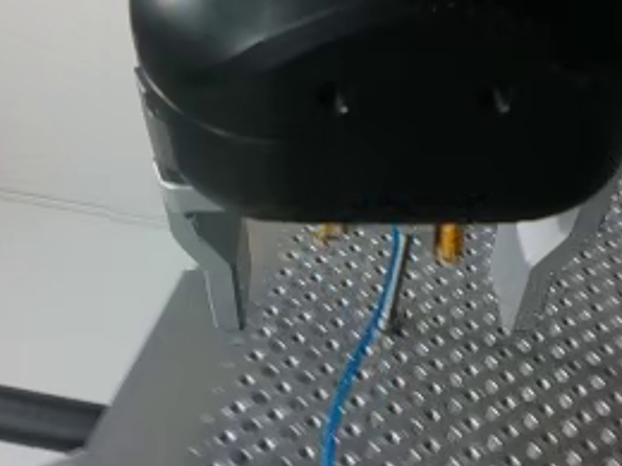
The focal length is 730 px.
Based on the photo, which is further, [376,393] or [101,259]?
[101,259]

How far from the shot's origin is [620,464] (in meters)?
0.360

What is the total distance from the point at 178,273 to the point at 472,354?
1218 mm

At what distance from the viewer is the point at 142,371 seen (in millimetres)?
384

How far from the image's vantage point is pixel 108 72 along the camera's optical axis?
1496mm

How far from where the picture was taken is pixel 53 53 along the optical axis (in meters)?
1.497

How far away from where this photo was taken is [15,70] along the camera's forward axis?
153.4 cm

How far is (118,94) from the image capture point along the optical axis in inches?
59.89

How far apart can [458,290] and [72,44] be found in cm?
123.0

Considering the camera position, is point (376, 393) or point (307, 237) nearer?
point (376, 393)

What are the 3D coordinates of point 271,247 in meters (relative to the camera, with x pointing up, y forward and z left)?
(-0.010, 0.488, 0.027)

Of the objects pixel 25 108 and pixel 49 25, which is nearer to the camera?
pixel 49 25

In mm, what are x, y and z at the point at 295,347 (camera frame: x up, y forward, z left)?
(-65, 409, 9)

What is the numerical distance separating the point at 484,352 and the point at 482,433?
6.2 centimetres

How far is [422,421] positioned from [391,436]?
0.019m

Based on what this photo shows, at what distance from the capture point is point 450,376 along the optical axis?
15.86 inches

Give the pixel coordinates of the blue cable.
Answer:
(345,388)

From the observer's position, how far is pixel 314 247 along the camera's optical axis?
1.617 ft
